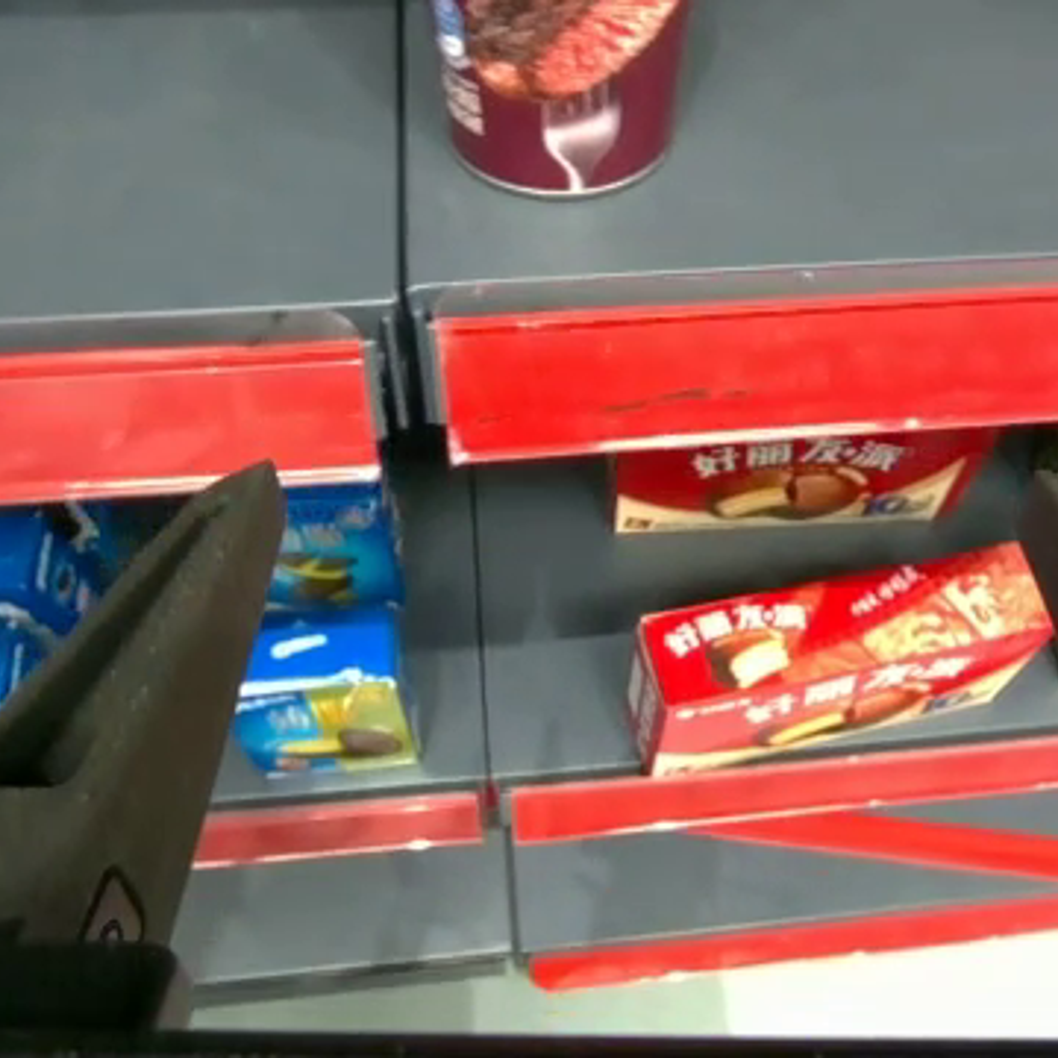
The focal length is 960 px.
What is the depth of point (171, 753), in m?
0.091
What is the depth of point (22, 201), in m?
0.289
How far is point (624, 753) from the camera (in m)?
0.541
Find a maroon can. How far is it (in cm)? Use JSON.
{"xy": [556, 63], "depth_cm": 22.6}
